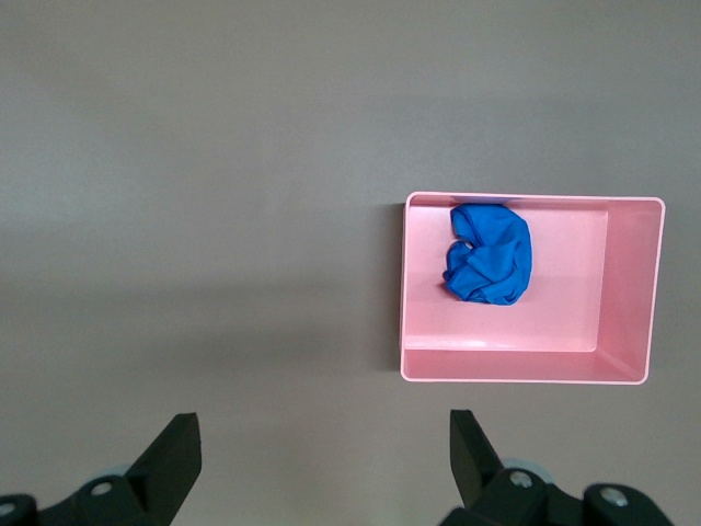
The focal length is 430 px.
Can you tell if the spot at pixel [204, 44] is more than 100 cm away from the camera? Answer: No
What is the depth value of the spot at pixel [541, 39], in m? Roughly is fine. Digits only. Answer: 0.59
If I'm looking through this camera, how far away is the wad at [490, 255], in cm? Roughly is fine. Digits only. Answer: 60
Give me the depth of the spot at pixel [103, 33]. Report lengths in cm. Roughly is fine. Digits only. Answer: 60
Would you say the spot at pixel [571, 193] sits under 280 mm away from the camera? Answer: No
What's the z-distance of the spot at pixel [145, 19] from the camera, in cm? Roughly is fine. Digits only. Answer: 59
